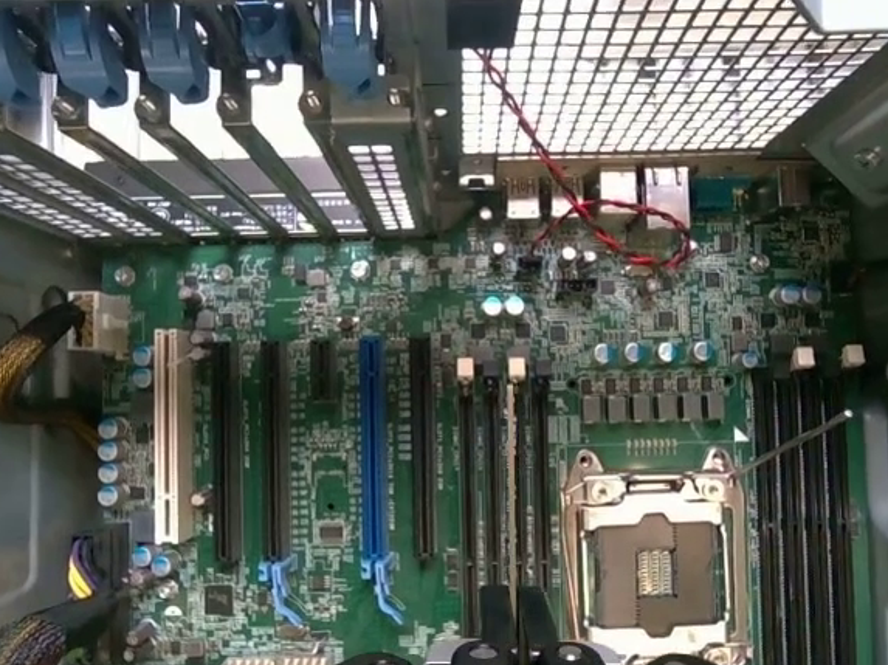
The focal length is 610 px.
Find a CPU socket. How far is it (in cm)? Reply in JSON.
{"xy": [651, 563], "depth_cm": 25.6}
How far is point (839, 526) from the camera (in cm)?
25.3
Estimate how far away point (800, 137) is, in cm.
21.4
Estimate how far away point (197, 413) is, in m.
0.258
